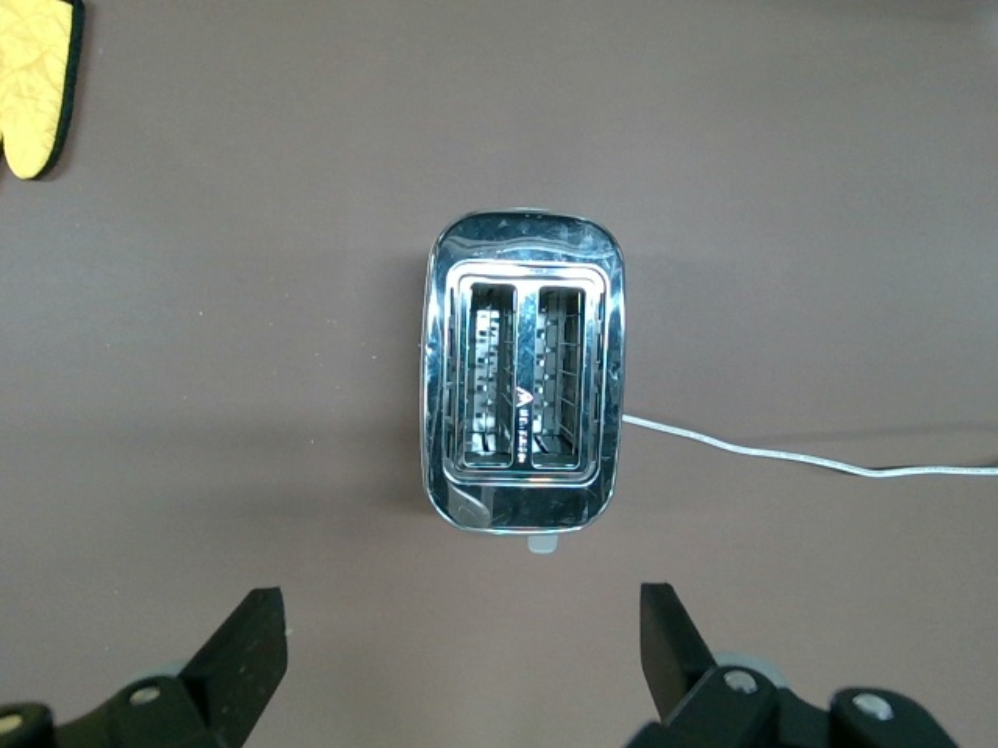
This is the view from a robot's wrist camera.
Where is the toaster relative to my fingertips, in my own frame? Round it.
0.03 m right; 0.03 m up; 0.30 m forward
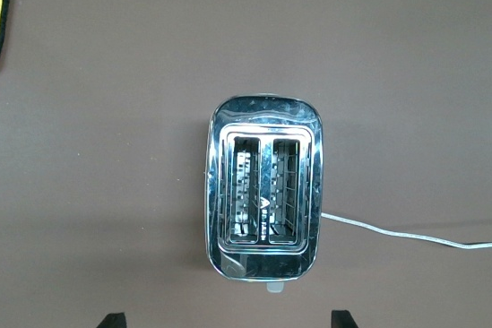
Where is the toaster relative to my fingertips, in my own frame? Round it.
0.03 m right; 0.03 m up; 0.29 m forward
